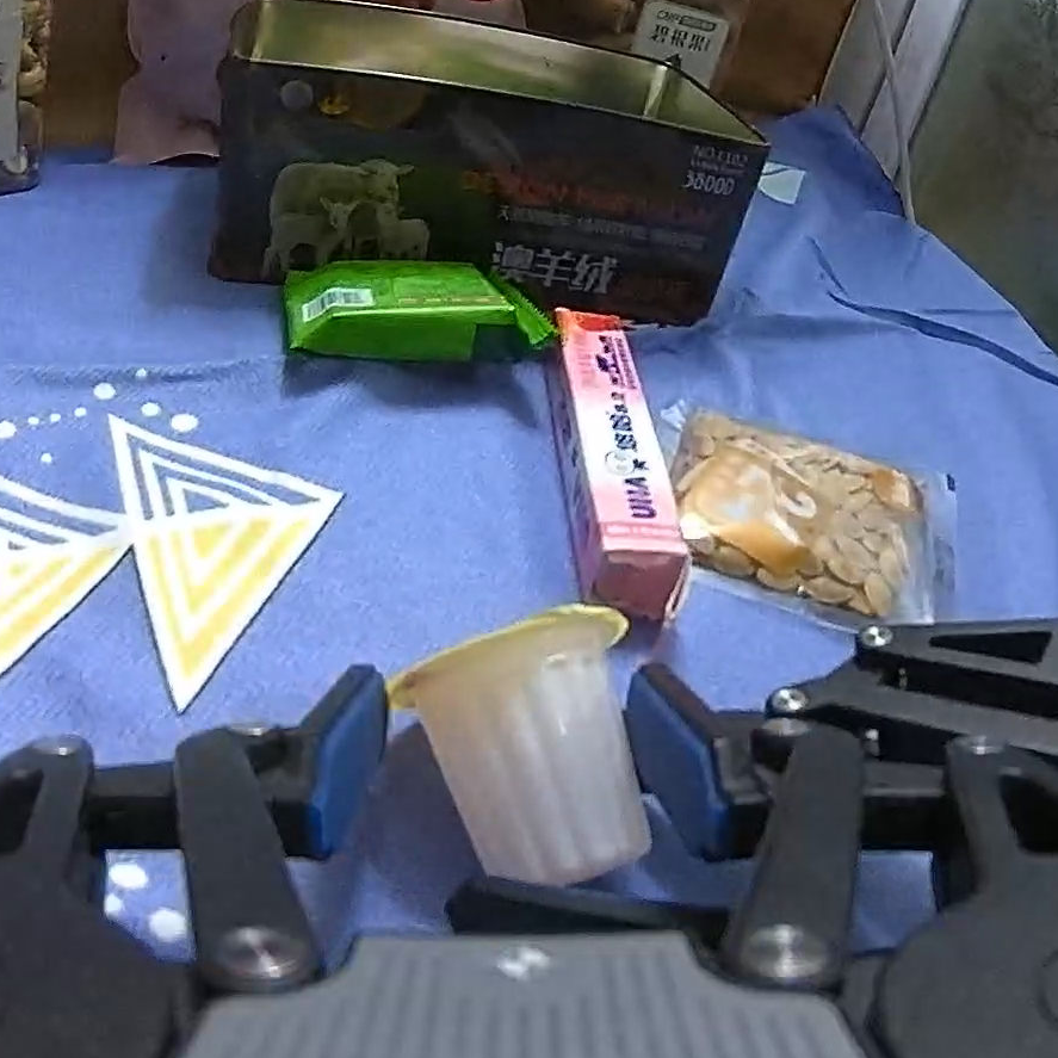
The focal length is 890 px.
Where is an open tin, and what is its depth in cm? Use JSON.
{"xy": [477, 185], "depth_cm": 30.4}
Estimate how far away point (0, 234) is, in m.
0.299
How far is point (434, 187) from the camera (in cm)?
30.0
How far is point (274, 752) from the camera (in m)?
0.103
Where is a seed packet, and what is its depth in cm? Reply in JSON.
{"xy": [810, 518], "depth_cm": 25.6}
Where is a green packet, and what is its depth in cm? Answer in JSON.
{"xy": [403, 310], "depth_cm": 26.3}
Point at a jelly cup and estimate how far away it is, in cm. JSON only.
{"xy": [529, 768], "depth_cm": 13.9}
